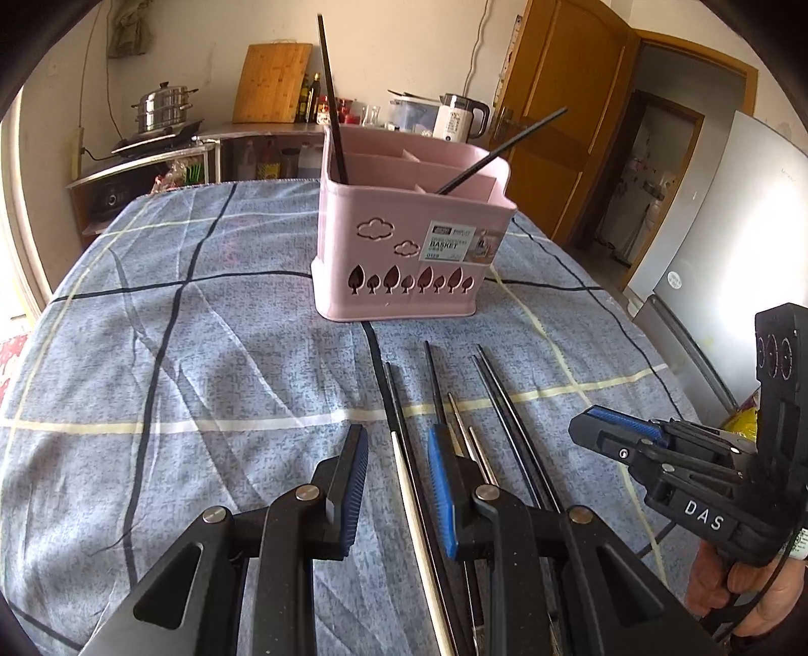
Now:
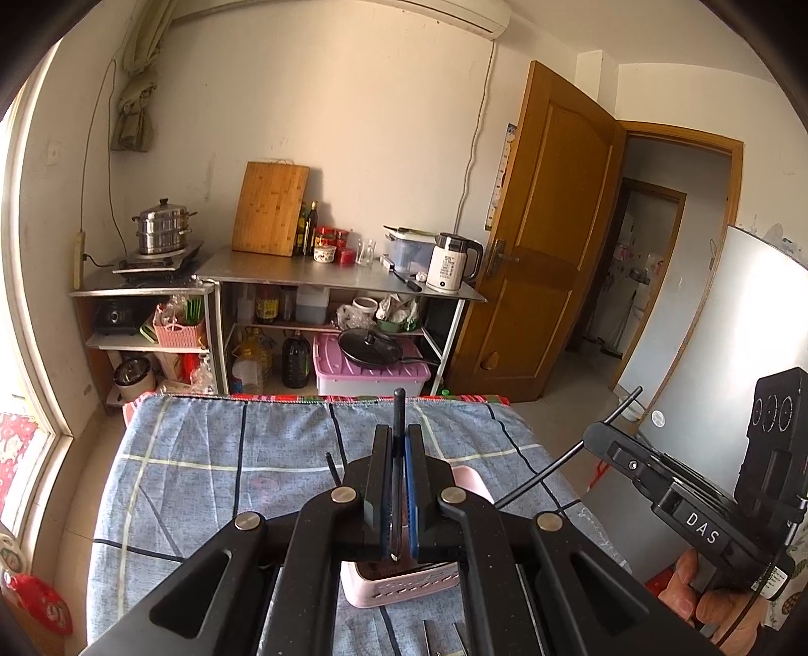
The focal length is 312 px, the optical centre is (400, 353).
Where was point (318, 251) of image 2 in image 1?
[322, 115]
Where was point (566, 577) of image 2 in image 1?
on the gripper
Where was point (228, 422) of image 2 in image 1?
[216, 193]
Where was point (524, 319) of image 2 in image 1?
[533, 190]
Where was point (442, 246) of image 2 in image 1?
[448, 104]
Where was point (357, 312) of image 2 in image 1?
hidden
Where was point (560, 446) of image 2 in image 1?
hidden
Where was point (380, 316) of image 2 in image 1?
hidden
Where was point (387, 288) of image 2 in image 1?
hidden
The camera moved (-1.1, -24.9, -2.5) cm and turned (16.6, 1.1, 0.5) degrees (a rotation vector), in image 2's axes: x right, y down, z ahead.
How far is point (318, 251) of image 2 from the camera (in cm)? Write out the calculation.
Same point in image 1: (322, 115)
Lens distortion: too large to triangulate
Estimated depth ≈ 135.2 cm
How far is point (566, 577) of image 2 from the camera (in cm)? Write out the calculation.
Same point in image 1: it moves with the camera, so can't triangulate
Estimated depth ≈ 4.8 cm
